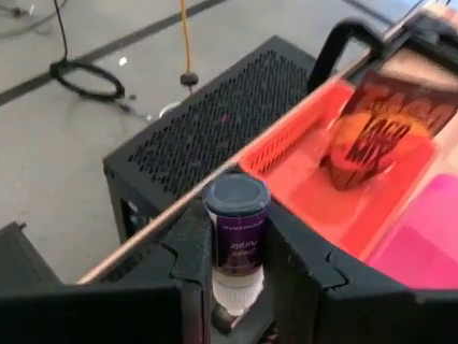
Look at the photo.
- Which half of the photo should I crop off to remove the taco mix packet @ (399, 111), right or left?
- right
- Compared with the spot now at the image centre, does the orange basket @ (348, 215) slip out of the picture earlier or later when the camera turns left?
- earlier
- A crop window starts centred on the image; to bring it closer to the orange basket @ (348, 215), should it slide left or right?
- right
